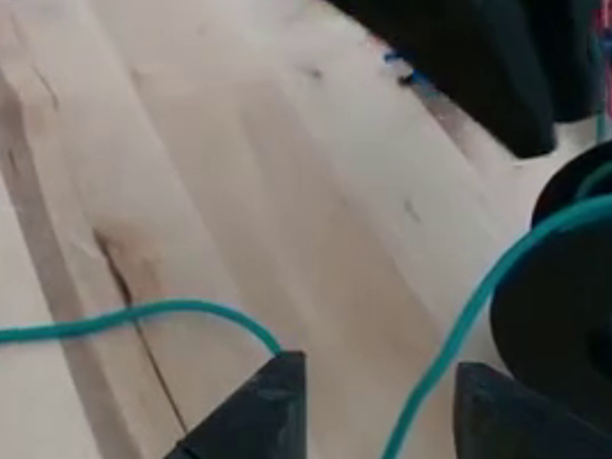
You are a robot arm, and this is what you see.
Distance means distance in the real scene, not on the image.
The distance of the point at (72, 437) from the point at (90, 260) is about 4.7 centimetres.
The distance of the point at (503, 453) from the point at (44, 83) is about 18.6 centimetres.
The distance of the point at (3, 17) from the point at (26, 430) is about 14.3 centimetres.
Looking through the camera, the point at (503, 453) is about 8.2 centimetres away.
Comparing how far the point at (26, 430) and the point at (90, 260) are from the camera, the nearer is the point at (26, 430).
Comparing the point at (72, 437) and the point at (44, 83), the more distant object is the point at (44, 83).
